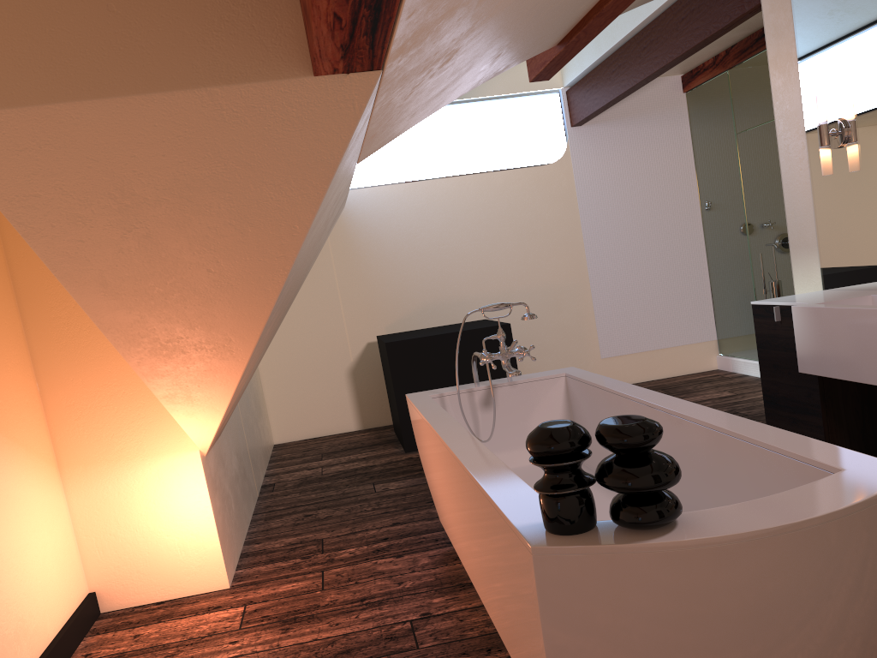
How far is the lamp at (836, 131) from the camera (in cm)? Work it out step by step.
Edges: (817, 96), (823, 175)
Actual span ≈ 33.0 cm
Apparent span = √((823 - 817)² + (175 - 96)²) = 79 px
Focal length ≈ 760 px
Distance = focal length × actual span / apparent span = 760 × 33.0 / 79 = 317.5 cm
